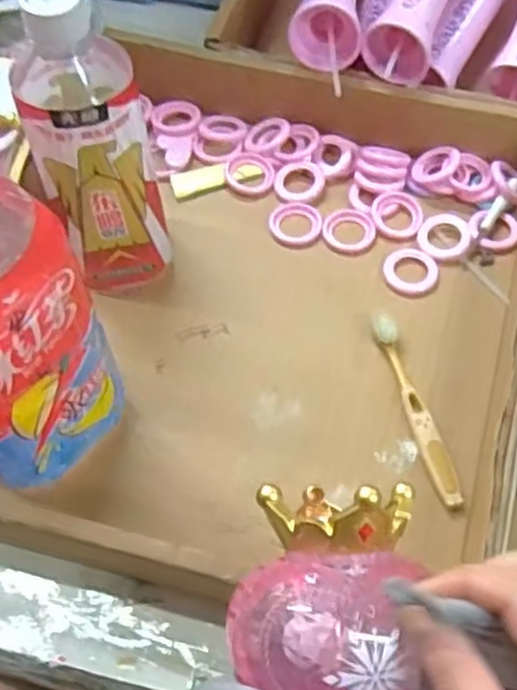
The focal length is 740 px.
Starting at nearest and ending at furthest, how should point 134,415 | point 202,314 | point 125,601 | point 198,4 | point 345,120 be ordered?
point 125,601
point 134,415
point 202,314
point 345,120
point 198,4

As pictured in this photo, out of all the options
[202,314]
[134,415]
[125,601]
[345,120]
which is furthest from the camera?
[345,120]

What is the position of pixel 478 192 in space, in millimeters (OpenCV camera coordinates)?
(160, -110, 539)

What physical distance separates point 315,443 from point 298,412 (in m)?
0.024

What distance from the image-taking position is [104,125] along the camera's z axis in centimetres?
41.3

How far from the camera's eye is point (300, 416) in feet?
1.494

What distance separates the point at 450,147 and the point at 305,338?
18.8 cm

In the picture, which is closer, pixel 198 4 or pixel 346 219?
pixel 346 219

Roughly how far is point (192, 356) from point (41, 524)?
5.98 inches

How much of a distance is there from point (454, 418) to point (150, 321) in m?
0.208

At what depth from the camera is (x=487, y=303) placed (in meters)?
0.499

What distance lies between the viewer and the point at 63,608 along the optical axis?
1.323 feet

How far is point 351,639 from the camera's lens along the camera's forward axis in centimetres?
26.8

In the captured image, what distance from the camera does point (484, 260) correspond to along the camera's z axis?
20.42 inches

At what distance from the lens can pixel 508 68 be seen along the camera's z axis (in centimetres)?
58.3

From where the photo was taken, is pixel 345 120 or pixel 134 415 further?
pixel 345 120

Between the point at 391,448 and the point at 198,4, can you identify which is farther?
the point at 198,4

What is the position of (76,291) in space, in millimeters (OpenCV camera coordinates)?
(-84, -24, 359)

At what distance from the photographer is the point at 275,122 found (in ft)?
1.927

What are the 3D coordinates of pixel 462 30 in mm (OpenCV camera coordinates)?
(159, -243, 588)

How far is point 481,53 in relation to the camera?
634 millimetres

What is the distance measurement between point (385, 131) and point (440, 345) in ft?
0.602

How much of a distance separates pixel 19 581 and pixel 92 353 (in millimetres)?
137
